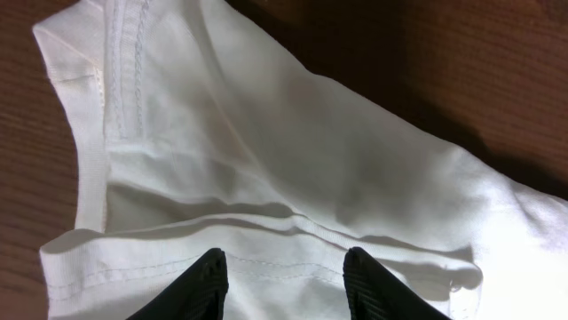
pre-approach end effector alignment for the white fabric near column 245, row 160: left by 1.7 cm, up by 1.8 cm
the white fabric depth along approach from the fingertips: 3.9 cm
